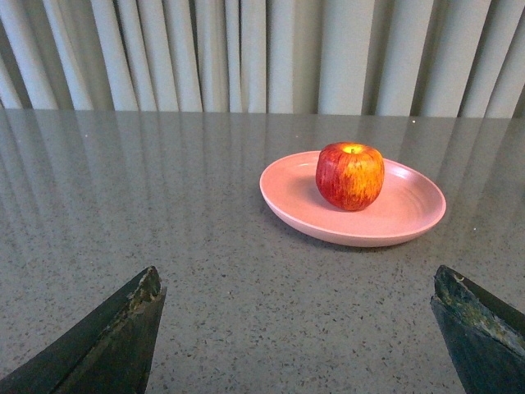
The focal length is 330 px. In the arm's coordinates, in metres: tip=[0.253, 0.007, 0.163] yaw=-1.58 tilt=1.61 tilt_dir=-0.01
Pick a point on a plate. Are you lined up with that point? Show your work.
Plate: at (287, 192)
Where the gripper would land if it went straight down: below the image
Offset right in the image ≈ 0.024 m
Offset up in the image ≈ 0.261 m
Image right, in the arm's axes = (cos(yaw), sin(yaw)) = (cos(-1.58), sin(-1.58)) = (-0.009, -1.000)
Image up, in the arm's axes = (-sin(yaw), cos(yaw)) = (1.000, -0.009)
Move = offset right × image right + offset up × image up = 0.024 × (-0.009, -1.000) + 0.261 × (1.000, -0.009) = (0.261, -0.026) m
New position = tip + move = (0.253, 0.007) + (0.261, -0.026) = (0.514, -0.019) m
Length of the move = √(0.261² + (-0.026)²) = 0.262 m
Lined up (within 0.02 m)? 0.262 ≥ 0.02, so no
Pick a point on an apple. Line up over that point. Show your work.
Apple: at (350, 176)
Where the gripper would land if it went straight down: below the image
Offset right in the image ≈ 0.079 m
Offset up in the image ≈ 0.213 m
Image right, in the arm's axes = (cos(yaw), sin(yaw)) = (cos(-1.58), sin(-1.58)) = (-0.009, -1.000)
Image up, in the arm's axes = (-sin(yaw), cos(yaw)) = (1.000, -0.009)
Move = offset right × image right + offset up × image up = 0.079 × (-0.009, -1.000) + 0.213 × (1.000, -0.009) = (0.212, -0.081) m
New position = tip + move = (0.253, 0.007) + (0.212, -0.081) = (0.465, -0.074) m
Length of the move = √(0.212² + (-0.081)²) = 0.227 m
Already lined up (within 0.02 m)? 0.227 ≥ 0.02, so no
